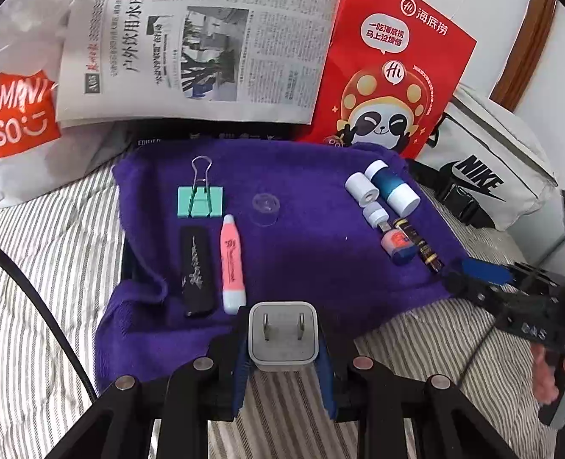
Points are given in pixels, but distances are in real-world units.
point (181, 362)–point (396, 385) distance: 11.9 centimeters
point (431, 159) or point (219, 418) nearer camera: Point (219, 418)
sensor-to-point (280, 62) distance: 23.5 centimeters
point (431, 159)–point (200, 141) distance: 37.5 centimeters
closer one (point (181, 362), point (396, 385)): Point (396, 385)
